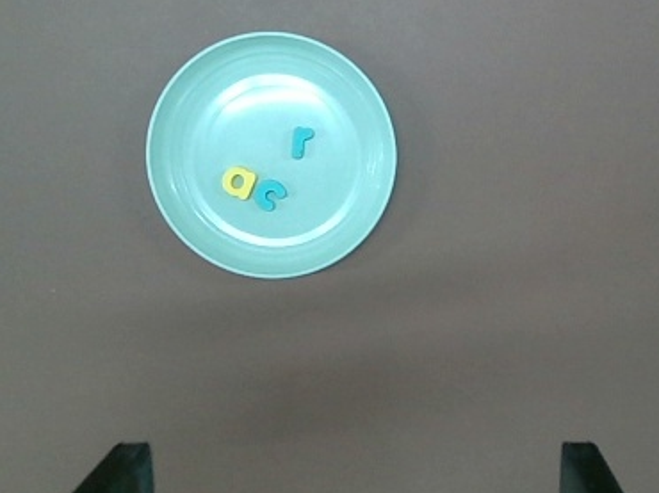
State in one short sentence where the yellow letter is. The yellow letter is on the plate, next to a blue letter.
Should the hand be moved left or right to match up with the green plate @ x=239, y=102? left
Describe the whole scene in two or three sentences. A light turquoise round plate sits on a plain grey-brown surface. On it are three small letter shapes, a yellow "a" and two blue ones that look like an "r" and a "c". The dark tips of the gripper show at the bottom corners of the view.
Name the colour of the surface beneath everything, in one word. Grey
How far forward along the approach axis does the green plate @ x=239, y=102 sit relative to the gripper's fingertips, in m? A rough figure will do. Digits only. 0.41
